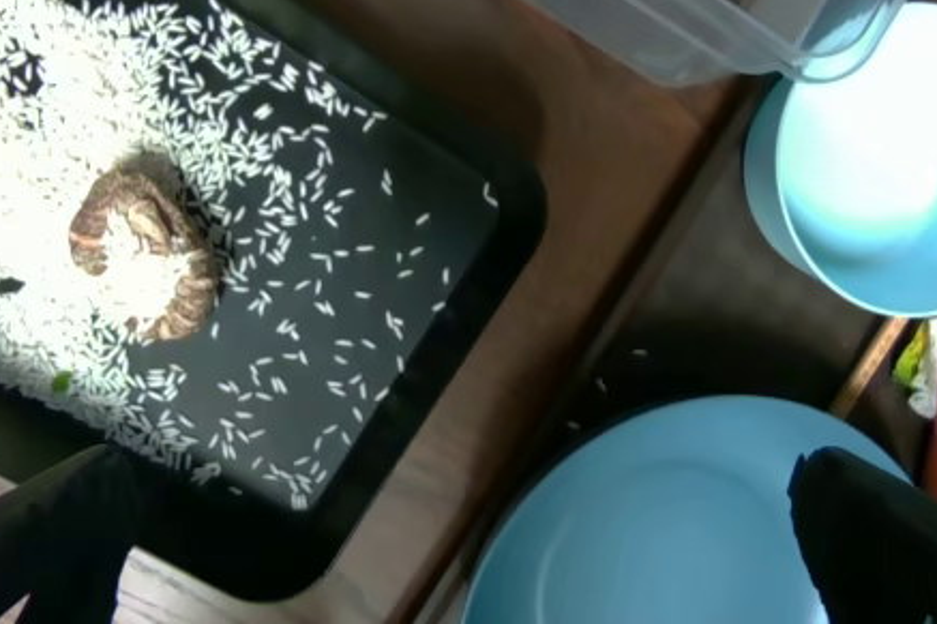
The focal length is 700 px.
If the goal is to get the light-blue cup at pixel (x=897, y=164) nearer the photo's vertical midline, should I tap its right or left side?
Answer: right
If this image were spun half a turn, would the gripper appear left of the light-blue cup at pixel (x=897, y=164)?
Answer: no
